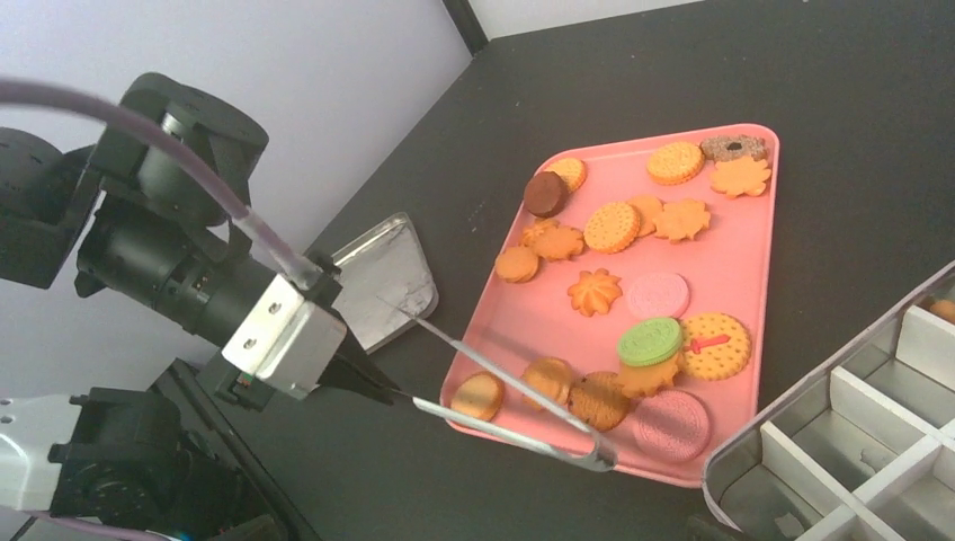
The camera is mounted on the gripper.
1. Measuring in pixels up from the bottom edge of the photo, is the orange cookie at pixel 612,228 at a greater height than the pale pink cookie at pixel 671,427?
Yes
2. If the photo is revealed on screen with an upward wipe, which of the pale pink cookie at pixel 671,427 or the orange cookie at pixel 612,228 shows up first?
The pale pink cookie
